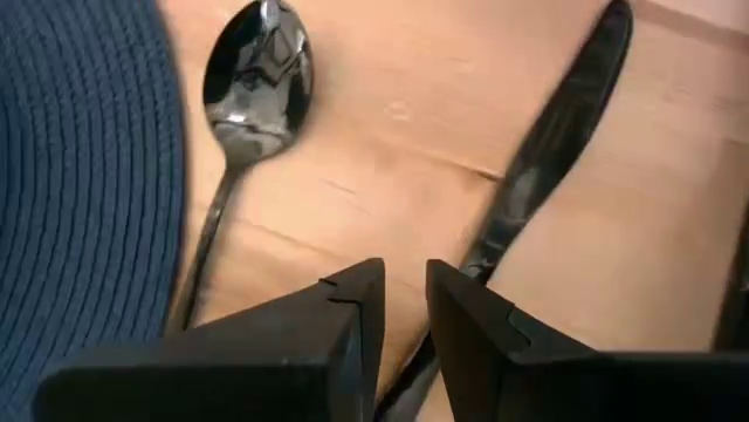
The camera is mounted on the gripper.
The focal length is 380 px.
Distance from the end of the fingers to the spoon, please.
A: 9.0 cm B: 12.9 cm
Answer: A
